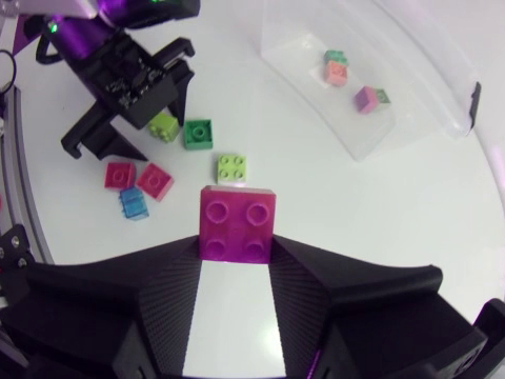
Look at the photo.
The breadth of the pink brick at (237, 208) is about 30 millimetres.
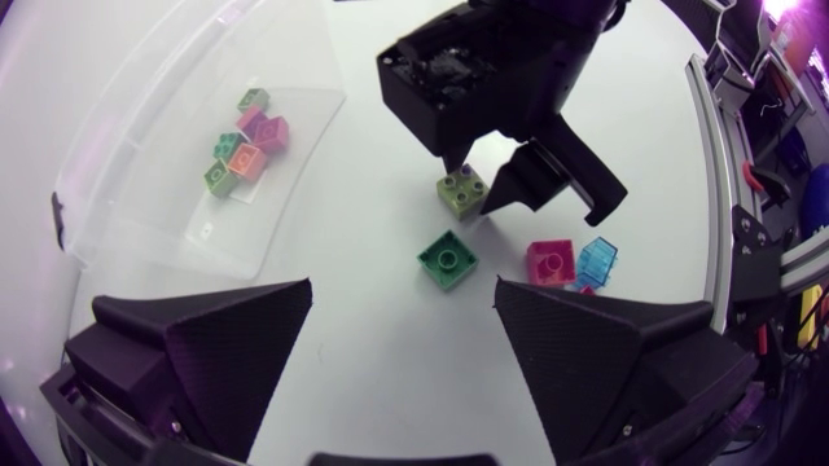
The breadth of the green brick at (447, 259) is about 33 millimetres.
